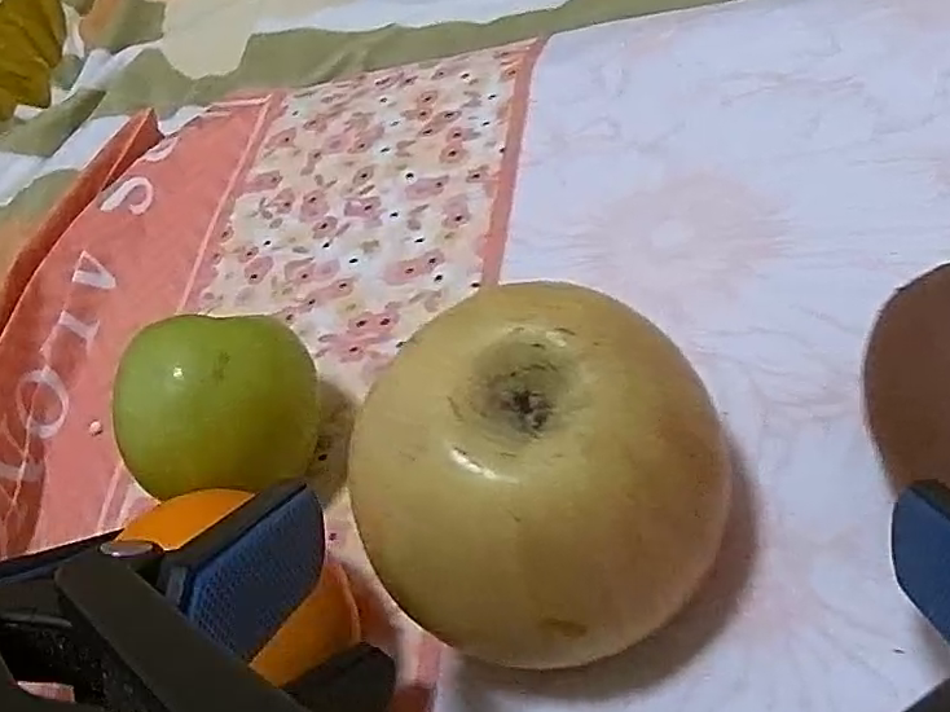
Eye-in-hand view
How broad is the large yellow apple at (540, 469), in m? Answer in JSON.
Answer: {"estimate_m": 0.068}
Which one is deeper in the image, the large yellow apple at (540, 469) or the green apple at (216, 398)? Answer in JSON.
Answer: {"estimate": "green apple"}
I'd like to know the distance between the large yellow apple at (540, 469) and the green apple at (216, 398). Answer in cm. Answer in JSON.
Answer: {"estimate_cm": 9.1}
